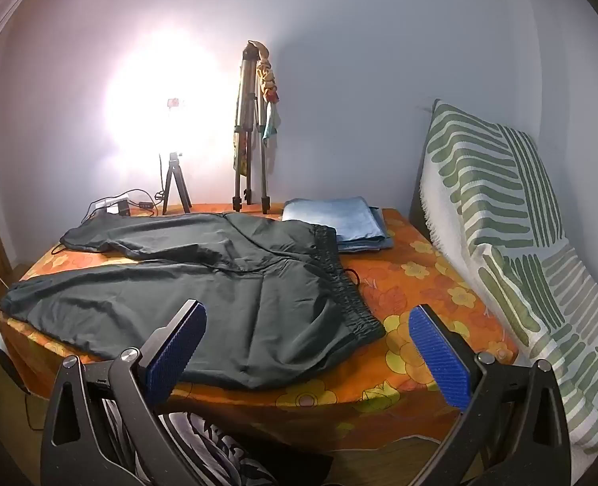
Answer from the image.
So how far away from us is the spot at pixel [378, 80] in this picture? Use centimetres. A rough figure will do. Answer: Roughly 57 centimetres
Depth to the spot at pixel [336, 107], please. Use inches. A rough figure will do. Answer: Roughly 24 inches
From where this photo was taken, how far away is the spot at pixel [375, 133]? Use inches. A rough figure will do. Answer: Roughly 26 inches
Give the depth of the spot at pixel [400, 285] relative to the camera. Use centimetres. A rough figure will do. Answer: Roughly 39 centimetres
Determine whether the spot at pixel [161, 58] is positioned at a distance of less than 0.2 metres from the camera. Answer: No
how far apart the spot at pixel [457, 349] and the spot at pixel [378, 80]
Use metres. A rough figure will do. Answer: Roughly 0.74 metres
